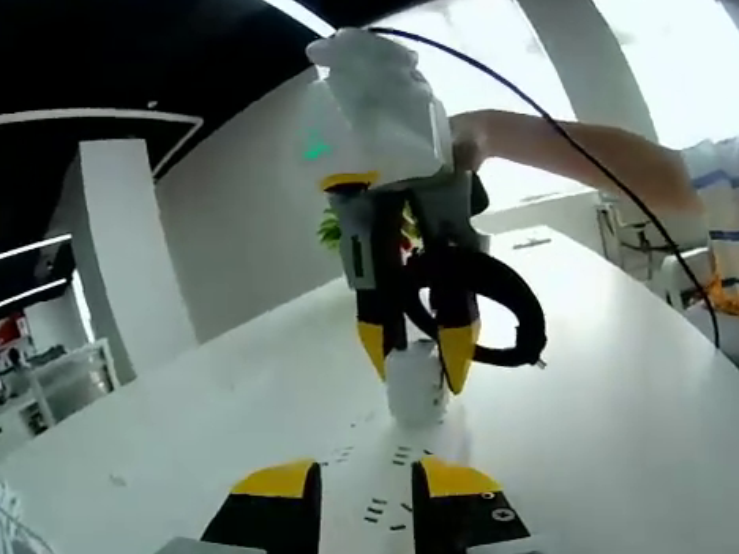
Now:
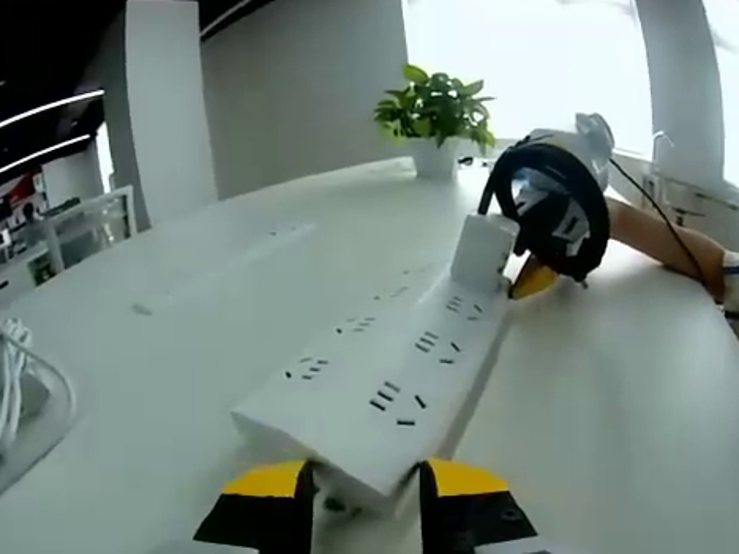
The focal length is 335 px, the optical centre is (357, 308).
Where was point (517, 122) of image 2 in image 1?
hidden
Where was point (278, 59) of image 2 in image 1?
[228, 189]
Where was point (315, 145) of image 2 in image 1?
[278, 271]
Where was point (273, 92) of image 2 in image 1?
[230, 223]
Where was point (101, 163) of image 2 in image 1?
[80, 308]
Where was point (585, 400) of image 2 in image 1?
[547, 522]
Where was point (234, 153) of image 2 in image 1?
[204, 290]
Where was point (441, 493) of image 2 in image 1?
on the gripper
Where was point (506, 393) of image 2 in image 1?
hidden
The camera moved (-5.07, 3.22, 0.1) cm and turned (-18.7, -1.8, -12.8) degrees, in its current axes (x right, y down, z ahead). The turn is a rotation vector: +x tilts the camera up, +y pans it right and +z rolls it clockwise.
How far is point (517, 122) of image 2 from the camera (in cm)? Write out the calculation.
Same point in image 1: hidden, so can't triangulate
Estimated depth ~ 180.1 cm
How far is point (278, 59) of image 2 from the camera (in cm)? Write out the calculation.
Same point in image 1: (228, 189)
Lens distortion: too large to triangulate
Estimated depth ~ 232.1 cm
